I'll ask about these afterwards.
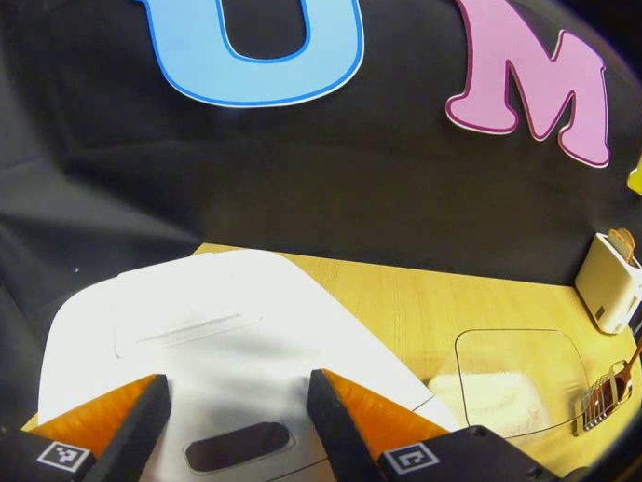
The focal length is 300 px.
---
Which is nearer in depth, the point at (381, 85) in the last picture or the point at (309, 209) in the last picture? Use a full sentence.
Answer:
Comparing the point at (381, 85) in the last picture and the point at (309, 209) in the last picture, the smaller distance from the camera belongs to the point at (381, 85) in the last picture.
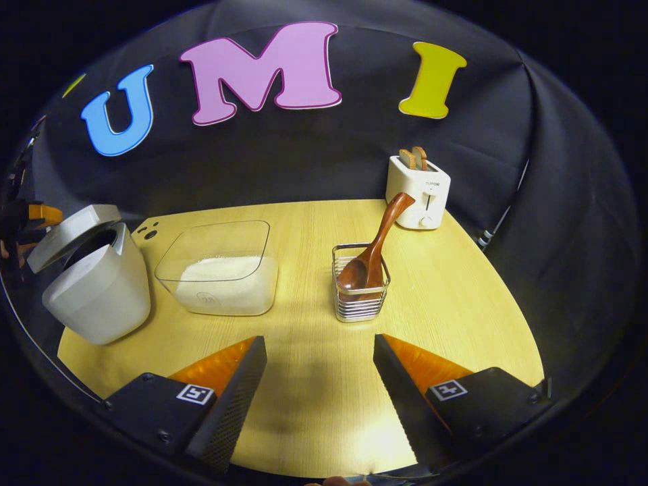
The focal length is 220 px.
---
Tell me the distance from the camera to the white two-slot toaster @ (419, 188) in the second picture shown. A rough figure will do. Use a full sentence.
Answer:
From the lens, the white two-slot toaster @ (419, 188) in the second picture shown is about 45 centimeters away.
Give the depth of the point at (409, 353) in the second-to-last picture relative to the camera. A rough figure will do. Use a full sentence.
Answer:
Measured from the camera, the point at (409, 353) in the second-to-last picture is 42 centimeters away.
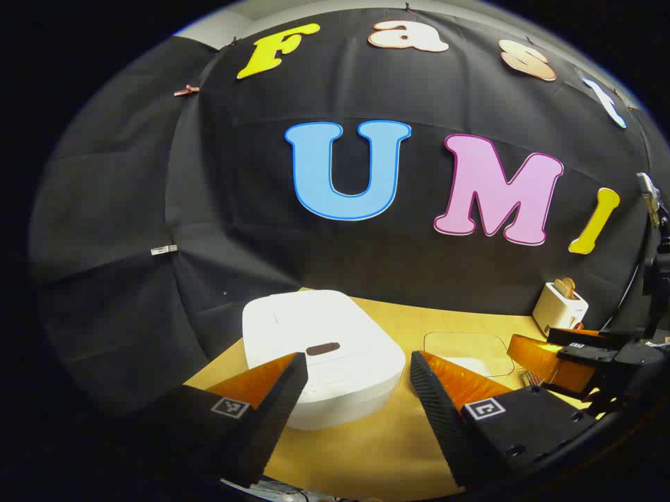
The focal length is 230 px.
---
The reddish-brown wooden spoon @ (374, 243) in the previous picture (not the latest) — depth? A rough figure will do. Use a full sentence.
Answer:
The reddish-brown wooden spoon @ (374, 243) in the previous picture (not the latest) appears at a camera distance of 33 centimeters.
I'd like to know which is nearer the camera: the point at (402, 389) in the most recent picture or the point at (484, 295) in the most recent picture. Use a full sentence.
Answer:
Between the point at (402, 389) in the most recent picture and the point at (484, 295) in the most recent picture, the one closer to the camera is the point at (402, 389) in the most recent picture.
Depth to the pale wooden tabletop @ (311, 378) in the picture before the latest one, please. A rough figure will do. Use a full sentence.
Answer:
Measured from the camera, the pale wooden tabletop @ (311, 378) in the picture before the latest one is 26 centimeters away.
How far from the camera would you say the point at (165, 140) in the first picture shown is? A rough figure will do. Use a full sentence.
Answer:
The camera's distance to the point at (165, 140) in the first picture shown comes out to 41 centimeters.
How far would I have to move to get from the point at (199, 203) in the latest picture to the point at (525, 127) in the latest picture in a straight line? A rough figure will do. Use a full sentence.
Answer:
The segment joining the point at (199, 203) in the latest picture and the point at (525, 127) in the latest picture has a length of 106 centimeters.
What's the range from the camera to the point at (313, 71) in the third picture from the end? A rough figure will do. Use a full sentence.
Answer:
The camera is separated from the point at (313, 71) in the third picture from the end by 33 centimeters.
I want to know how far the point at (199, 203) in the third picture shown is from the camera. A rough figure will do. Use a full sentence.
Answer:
The picture puts the point at (199, 203) in the third picture shown at a depth of 71 centimeters.
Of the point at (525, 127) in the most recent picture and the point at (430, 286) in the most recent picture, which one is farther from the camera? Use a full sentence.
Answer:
Of the point at (430, 286) in the most recent picture and the point at (525, 127) in the most recent picture, the one farther from the camera is the point at (430, 286) in the most recent picture.
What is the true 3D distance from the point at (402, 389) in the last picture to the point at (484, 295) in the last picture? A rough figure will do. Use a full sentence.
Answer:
The actual distance between the point at (402, 389) in the last picture and the point at (484, 295) in the last picture is close to 46 centimeters.
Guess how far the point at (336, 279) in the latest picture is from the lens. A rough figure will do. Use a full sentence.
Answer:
Seen from the camera, the point at (336, 279) in the latest picture lies at a depth of 76 centimeters.
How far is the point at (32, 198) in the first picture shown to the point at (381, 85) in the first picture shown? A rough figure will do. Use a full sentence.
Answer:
From the point at (32, 198) in the first picture shown to the point at (381, 85) in the first picture shown it is 69 centimeters.
